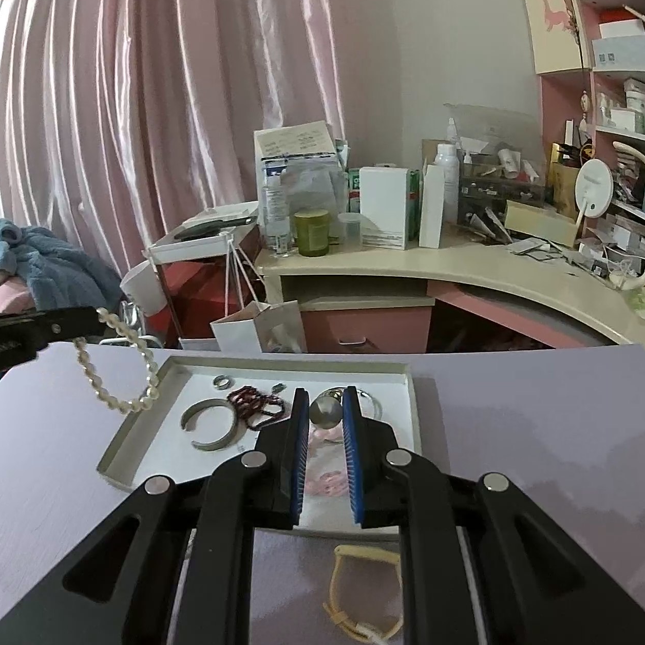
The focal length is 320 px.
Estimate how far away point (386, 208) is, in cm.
68.1
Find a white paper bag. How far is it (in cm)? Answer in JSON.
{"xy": [259, 328], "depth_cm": 64.6}
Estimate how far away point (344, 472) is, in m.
0.251
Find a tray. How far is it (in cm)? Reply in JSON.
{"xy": [151, 444], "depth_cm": 28.7}
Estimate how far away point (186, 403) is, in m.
0.340
